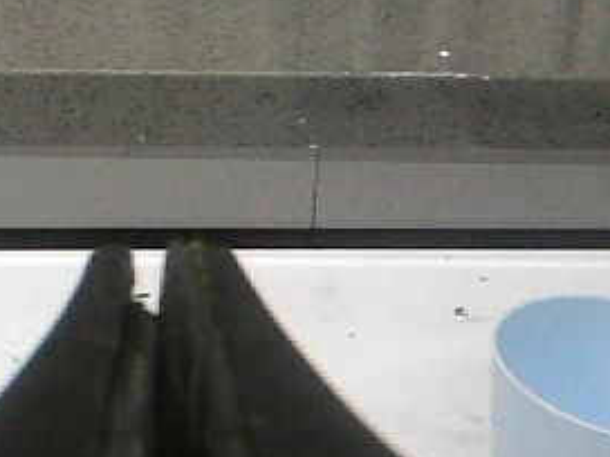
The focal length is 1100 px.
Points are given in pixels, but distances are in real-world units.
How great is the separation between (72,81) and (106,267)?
41.0 cm

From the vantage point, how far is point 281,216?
22.20 inches

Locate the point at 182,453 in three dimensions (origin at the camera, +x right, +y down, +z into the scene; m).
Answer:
(-0.011, 0.019, 0.097)

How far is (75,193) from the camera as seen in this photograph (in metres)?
0.536

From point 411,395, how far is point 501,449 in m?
0.114

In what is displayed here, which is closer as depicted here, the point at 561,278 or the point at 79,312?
the point at 79,312

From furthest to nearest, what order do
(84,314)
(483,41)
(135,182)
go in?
(483,41) → (135,182) → (84,314)

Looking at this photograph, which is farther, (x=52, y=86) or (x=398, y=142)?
(x=398, y=142)

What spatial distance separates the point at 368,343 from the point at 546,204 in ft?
0.468

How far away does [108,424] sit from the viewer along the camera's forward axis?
79 mm

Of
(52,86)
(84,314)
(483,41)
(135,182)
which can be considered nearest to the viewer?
(84,314)

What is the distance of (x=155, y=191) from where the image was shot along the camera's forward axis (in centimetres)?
54.3

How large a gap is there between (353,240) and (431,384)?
4.69 inches

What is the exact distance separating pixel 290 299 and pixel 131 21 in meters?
0.172

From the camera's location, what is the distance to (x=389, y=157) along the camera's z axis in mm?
551

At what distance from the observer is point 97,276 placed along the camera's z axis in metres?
0.104

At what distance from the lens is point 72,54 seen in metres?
0.520

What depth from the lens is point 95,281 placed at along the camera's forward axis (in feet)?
0.337

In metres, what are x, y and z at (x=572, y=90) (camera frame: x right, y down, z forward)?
(0.127, -0.067, 0.544)

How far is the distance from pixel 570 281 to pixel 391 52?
0.454ft

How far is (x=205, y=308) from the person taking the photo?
9.9 cm

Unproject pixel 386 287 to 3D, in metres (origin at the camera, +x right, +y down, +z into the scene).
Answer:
(0.038, 0.027, 0.540)
